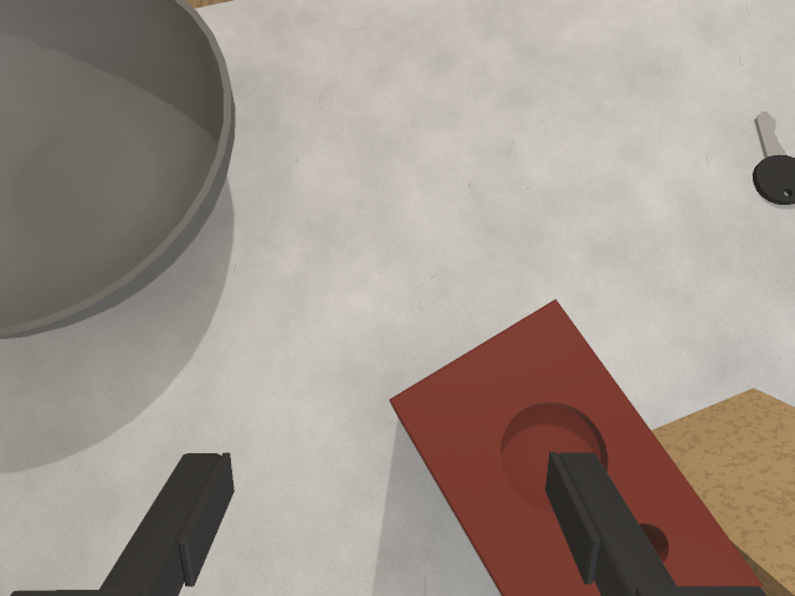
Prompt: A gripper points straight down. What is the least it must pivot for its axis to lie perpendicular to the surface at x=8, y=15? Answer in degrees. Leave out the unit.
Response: 64

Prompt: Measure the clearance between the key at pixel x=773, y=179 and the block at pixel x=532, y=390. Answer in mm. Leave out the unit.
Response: 136

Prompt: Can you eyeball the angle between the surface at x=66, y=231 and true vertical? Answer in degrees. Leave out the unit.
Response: 90

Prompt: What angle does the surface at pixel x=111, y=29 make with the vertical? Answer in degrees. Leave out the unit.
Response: 39

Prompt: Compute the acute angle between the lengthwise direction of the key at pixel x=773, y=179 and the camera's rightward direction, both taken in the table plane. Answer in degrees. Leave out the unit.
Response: 83

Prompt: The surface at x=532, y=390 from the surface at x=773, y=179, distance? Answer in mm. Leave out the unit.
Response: 181

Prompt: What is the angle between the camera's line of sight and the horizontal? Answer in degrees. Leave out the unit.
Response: 73

